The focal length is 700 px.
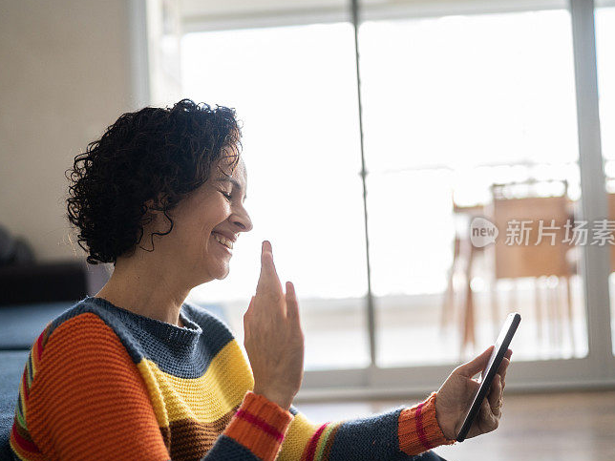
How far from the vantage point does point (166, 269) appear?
1.01 m

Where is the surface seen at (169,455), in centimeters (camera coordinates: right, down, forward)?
(-17, 27, 85)

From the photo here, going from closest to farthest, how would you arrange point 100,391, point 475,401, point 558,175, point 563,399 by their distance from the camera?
point 100,391 < point 475,401 < point 563,399 < point 558,175

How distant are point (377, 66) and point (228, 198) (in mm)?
2623

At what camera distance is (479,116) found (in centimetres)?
364

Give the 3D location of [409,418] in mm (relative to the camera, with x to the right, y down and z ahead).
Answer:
(168, 311, 1154)

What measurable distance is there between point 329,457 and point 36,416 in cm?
50

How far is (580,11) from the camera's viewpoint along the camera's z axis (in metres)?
3.22

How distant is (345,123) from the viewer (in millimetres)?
4360

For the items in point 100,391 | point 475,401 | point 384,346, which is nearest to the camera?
point 100,391

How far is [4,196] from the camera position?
11.0ft

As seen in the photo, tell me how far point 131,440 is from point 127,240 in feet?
1.02

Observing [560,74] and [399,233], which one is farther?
[399,233]

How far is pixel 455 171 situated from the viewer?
444 cm

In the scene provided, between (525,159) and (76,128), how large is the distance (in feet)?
8.03

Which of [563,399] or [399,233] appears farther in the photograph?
[399,233]

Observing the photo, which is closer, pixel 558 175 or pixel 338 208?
pixel 558 175

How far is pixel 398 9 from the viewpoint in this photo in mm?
3686

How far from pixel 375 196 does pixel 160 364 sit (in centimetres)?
275

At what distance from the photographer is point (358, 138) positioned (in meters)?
3.30

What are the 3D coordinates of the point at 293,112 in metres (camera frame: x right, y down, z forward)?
(-0.09, -0.74, 4.36)

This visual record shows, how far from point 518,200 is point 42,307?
2.25 metres

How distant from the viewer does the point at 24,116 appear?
330 centimetres
